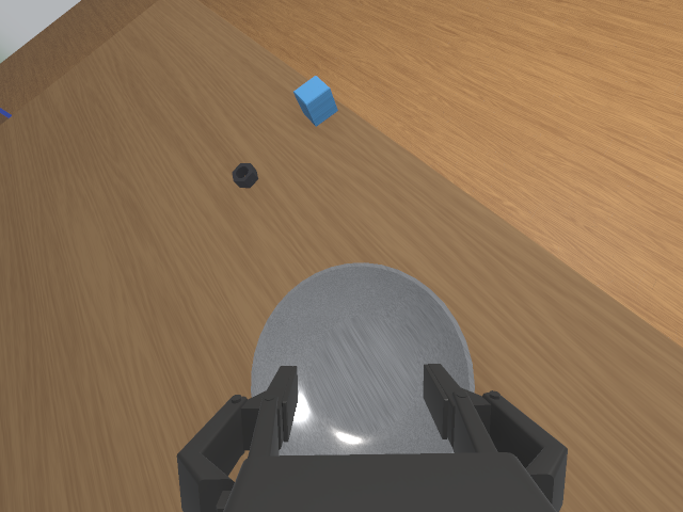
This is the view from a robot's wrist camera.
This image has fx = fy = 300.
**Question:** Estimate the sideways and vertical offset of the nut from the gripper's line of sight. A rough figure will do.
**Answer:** Translate 131 millimetres left and 147 millimetres up.

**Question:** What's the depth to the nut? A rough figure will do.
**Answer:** It's about 359 millimetres away.

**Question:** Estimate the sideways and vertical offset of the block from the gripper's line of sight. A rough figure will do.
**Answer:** 39 millimetres left and 224 millimetres up, then it's aligned.

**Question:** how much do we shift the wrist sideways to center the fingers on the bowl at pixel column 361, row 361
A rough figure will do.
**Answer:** Approximately 5 millimetres right.

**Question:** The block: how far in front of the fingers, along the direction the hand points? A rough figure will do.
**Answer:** About 196 millimetres, forward only.

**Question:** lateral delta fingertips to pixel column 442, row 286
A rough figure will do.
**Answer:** Roughly 74 millimetres right.

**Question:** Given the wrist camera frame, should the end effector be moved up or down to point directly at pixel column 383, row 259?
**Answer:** Up, in the image.

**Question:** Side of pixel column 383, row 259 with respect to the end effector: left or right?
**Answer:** That's right.

